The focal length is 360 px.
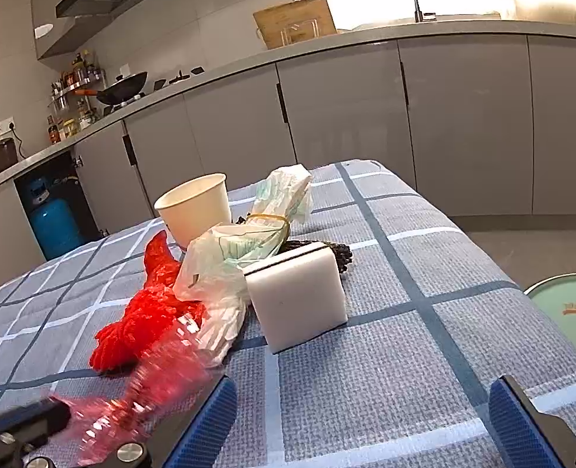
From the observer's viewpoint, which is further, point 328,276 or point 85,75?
point 85,75

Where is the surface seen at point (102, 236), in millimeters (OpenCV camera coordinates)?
(-1114, -19, 1973)

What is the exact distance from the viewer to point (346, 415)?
6.45 inches

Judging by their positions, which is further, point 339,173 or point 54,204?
point 54,204

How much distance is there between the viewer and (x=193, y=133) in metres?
1.46

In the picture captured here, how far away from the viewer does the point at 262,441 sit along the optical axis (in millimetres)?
163

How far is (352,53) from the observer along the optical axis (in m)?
1.10

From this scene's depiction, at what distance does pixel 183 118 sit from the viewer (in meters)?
1.44

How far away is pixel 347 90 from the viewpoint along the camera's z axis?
1162 millimetres

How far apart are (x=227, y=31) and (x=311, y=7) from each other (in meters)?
0.53

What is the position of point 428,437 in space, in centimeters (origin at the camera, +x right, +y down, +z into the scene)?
(6.1, 9.2, 13.6)

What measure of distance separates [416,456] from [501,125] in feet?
3.88

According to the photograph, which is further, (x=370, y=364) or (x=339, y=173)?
(x=339, y=173)

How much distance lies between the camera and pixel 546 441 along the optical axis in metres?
0.06

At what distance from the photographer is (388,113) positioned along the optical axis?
45.13 inches

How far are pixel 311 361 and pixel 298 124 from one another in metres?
1.17

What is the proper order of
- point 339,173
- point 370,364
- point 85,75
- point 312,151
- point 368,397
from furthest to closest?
point 85,75, point 312,151, point 339,173, point 370,364, point 368,397

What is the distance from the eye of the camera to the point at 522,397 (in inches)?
3.01

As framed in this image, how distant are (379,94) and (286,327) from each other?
3.576ft

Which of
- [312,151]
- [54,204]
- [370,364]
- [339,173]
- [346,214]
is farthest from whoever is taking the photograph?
[54,204]

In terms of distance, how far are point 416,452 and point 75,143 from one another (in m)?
2.12

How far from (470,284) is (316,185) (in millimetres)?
319

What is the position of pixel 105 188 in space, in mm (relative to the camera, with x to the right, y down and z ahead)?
(-999, -270, 1785)
